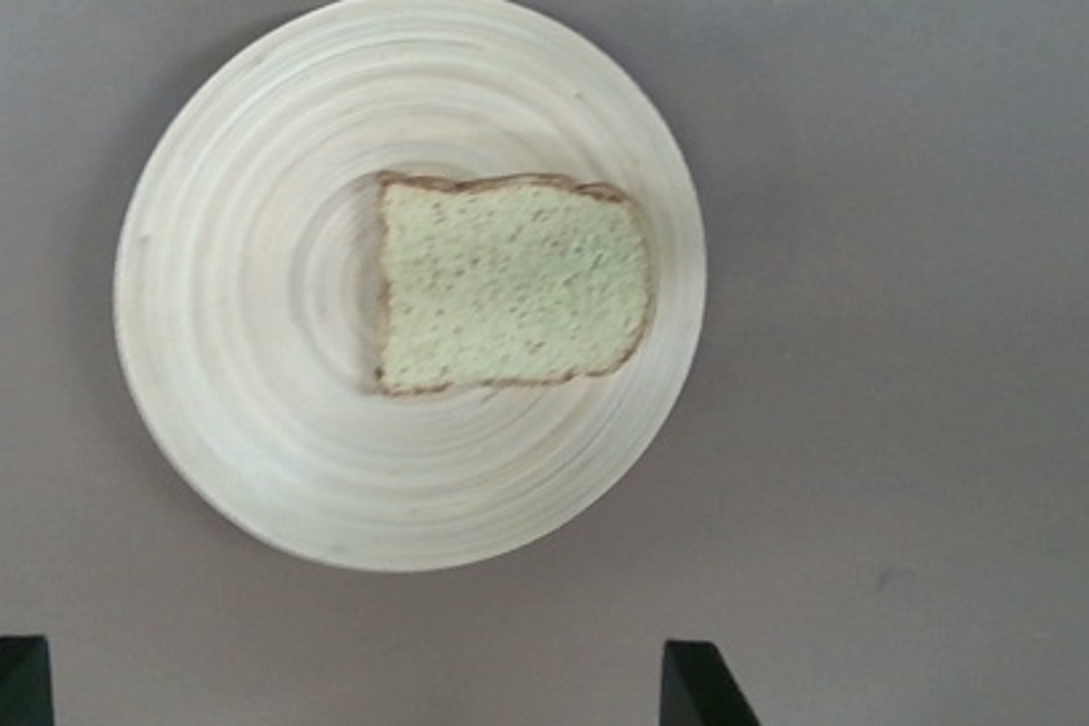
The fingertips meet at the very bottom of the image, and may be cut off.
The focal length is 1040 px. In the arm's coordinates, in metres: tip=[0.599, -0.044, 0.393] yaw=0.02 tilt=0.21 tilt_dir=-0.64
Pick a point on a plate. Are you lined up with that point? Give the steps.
Plate: pixel (249, 230)
Spot straight below the gripper: (275, 271)
Error right in the picture ≈ -0.013 m
Error up in the picture ≈ 0.023 m
Picture right, in the arm's axes = (cos(yaw), sin(yaw)) = (cos(0.02), sin(0.02)) = (1.000, 0.020)
Picture up, in the arm's axes = (-sin(yaw), cos(yaw)) = (-0.020, 1.000)
Move = error right × picture right + error up × picture up = -0.013 × (1.000, 0.020) + 0.023 × (-0.020, 1.000) = (-0.013, 0.023) m
Goal = tip + move = (0.599, -0.044) + (-0.013, 0.023) = (0.586, -0.021) m
Distance to move = √((-0.013)² + 0.023²) = 0.026 m
Lined up (within 0.02 m)? 0.026 ≥ 0.02, so no
